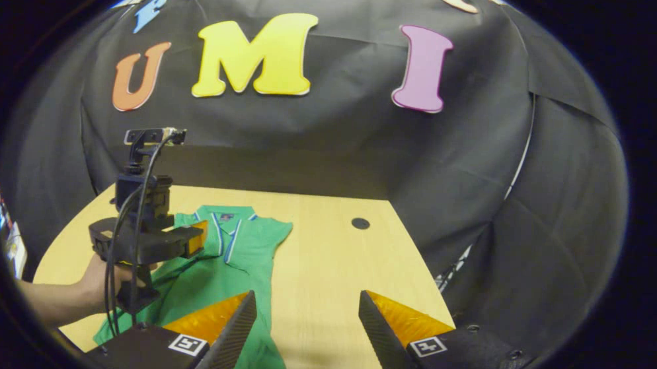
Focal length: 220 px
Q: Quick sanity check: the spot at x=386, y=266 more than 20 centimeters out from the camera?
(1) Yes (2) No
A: (1)
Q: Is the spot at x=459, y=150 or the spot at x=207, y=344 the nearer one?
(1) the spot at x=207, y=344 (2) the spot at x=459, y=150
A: (1)
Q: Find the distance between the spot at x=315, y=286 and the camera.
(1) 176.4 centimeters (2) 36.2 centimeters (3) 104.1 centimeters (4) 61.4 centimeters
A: (2)
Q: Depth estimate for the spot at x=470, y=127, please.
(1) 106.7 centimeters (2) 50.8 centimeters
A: (2)
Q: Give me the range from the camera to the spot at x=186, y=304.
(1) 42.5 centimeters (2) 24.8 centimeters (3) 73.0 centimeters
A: (2)
